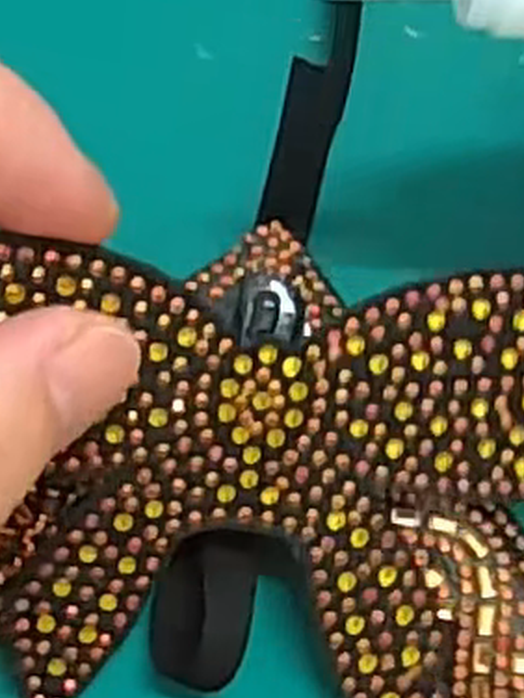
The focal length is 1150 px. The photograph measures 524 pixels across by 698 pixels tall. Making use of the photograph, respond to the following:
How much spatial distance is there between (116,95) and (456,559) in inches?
3.74

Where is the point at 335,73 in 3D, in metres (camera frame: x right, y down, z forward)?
(0.012, -0.045, 0.189)

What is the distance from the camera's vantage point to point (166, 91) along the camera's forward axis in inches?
7.70

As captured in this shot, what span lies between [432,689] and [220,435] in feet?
0.167

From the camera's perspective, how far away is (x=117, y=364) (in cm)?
14.3

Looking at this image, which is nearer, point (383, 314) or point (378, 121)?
point (383, 314)

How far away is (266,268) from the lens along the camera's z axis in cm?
17.8

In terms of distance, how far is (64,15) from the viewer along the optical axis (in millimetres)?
195

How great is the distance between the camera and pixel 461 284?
159 millimetres

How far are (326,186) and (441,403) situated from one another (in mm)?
45

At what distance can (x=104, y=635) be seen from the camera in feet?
0.554

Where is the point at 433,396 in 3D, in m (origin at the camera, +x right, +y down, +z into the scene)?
(0.024, 0.007, 0.164)

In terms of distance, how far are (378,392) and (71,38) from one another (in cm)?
8.3

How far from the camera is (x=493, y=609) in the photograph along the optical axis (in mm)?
172

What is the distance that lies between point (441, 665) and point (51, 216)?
89 millimetres

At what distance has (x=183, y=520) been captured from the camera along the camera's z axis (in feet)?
0.538

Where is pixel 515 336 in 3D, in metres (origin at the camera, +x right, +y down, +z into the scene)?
(0.036, -0.002, 0.163)

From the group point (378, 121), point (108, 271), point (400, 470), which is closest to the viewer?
point (108, 271)

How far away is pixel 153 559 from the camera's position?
166 millimetres

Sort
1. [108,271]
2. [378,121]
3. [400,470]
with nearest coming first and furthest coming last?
[108,271]
[400,470]
[378,121]

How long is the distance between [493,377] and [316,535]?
1.34 inches

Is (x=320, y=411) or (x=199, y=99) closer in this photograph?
(x=320, y=411)

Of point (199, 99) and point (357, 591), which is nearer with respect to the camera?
point (357, 591)
